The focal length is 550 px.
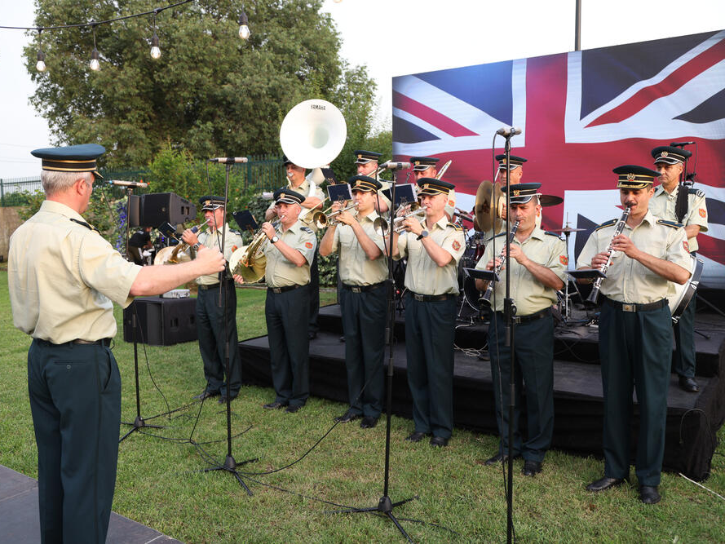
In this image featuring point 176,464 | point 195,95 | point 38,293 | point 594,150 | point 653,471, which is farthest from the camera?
point 195,95

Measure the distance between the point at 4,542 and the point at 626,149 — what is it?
26.1 feet

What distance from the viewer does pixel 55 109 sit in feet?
80.5

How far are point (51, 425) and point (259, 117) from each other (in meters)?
22.6

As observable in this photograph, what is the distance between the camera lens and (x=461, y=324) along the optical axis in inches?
261

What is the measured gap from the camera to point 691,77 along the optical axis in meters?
7.23

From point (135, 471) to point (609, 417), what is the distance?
11.3 feet

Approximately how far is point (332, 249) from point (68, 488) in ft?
10.7

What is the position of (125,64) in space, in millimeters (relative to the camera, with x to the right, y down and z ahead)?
(-9560, -8346, 22239)

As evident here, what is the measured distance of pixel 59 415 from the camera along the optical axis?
249cm

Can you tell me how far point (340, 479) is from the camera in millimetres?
4042

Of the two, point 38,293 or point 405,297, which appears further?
point 405,297

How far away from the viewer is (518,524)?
3.39 metres

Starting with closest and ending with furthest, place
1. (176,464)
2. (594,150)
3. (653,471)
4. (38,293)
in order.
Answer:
1. (38,293)
2. (653,471)
3. (176,464)
4. (594,150)

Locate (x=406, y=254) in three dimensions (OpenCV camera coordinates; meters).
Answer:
(0.39, -0.16, 4.90)

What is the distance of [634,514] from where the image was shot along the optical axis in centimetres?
347

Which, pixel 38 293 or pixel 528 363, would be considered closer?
pixel 38 293

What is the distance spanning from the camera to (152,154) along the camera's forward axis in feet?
76.4

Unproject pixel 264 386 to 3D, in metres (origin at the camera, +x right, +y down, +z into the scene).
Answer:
(-1.12, 1.30, 6.32)

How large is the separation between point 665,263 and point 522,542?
1899 mm

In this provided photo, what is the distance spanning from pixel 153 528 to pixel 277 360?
230cm

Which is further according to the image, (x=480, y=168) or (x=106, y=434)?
(x=480, y=168)

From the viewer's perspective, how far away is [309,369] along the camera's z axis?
19.4ft
